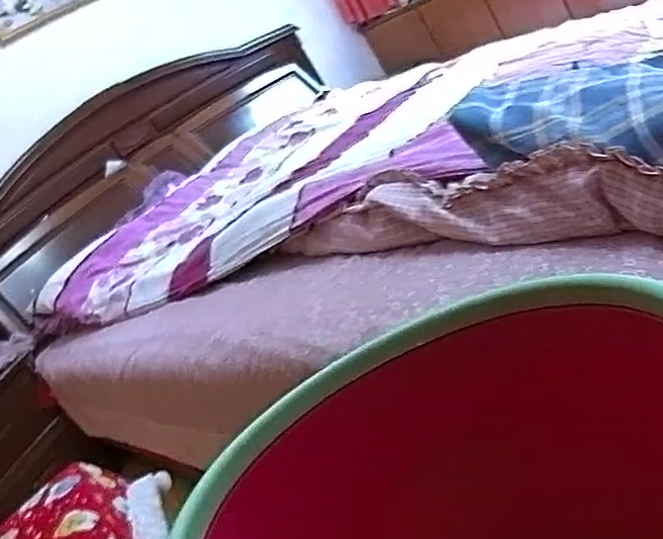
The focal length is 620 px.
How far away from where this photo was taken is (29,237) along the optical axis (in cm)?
207.2

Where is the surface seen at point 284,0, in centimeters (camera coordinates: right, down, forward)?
(-25.8, -143.5, 307.2)

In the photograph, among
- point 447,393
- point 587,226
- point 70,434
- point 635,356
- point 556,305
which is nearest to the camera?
point 635,356

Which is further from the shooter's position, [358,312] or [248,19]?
[248,19]

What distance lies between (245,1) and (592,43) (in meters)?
2.075

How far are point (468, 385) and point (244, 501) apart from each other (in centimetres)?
12.8

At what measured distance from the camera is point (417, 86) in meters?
1.999

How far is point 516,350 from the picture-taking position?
11.64 inches

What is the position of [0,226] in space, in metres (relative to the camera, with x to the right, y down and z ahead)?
(-1.180, -0.230, 2.048)

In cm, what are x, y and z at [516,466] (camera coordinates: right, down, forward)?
(10.2, 10.5, 31.9)

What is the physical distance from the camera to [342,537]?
1.012ft

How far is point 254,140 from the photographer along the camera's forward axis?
7.686 ft

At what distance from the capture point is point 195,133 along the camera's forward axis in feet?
8.433

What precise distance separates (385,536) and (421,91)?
1604mm

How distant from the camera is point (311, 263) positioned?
3.263 feet

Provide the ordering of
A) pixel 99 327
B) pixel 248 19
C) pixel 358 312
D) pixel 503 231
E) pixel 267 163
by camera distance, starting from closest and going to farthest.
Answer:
pixel 503 231
pixel 358 312
pixel 99 327
pixel 267 163
pixel 248 19

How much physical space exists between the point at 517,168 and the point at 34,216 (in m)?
1.999

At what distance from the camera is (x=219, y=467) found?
0.912 ft

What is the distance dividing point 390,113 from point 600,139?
121.6cm

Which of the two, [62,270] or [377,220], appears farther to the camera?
[62,270]

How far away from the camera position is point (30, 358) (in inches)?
70.03

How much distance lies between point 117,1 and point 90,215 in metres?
1.052

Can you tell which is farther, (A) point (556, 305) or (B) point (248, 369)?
(B) point (248, 369)
